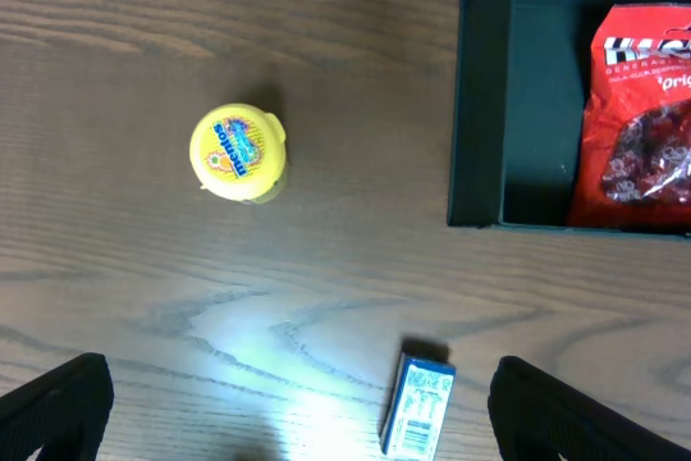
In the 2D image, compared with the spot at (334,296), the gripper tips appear lower.
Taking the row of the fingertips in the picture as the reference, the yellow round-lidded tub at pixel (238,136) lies above it.
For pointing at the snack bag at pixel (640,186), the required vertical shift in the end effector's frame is down.
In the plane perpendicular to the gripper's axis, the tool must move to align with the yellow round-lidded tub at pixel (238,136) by 3.3 centimeters to the left and 1.6 centimeters up.
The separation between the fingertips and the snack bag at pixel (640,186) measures 31.2 centimeters.
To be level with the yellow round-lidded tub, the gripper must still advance 16.7 centimeters.
